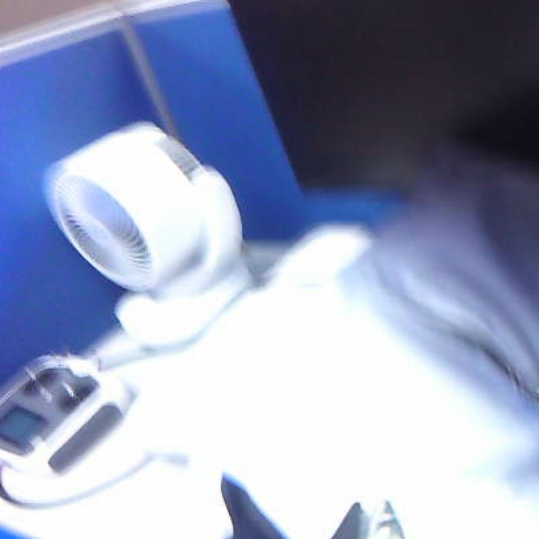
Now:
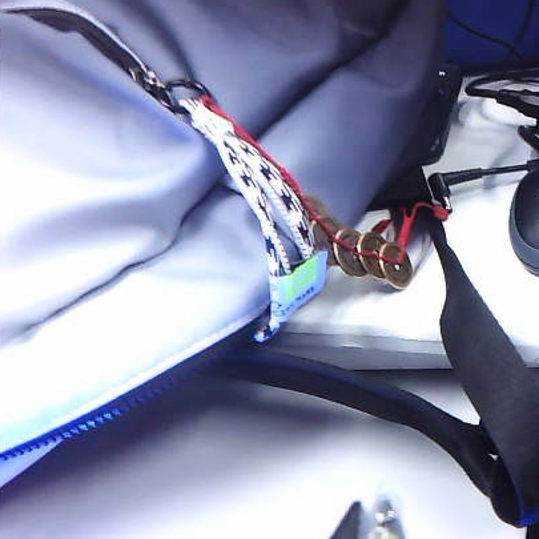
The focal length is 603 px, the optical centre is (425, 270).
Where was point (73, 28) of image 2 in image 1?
[474, 336]
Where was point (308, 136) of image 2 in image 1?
out of view
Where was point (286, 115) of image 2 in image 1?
out of view
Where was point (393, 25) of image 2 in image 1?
out of view
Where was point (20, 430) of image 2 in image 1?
out of view
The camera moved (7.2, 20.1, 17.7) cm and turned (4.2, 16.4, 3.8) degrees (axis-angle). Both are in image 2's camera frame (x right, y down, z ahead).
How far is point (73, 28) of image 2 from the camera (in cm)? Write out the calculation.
Match in image 1: (474, 336)
Lens distortion: small
Without the rotation = (474, 336) rotated by (-4.2, -16.4, -3.8) degrees = (305, 385)
Disparity in y = 385 - 28 = 357 px
Pixels from centre = 385 - 270 = 115 px
Depth = (focal length * move down - pixels from centre * move ahead) / disparity = (603 * 20.1 - 115 * 17.7) / 357 = (12120.3 - 2035.5) / 357 = 10084.8 / 357 = 28.2 cm
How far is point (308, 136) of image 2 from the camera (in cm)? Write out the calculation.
Match in image 1: out of view, so can't triangulate
Depth by eye: about 29.8 cm
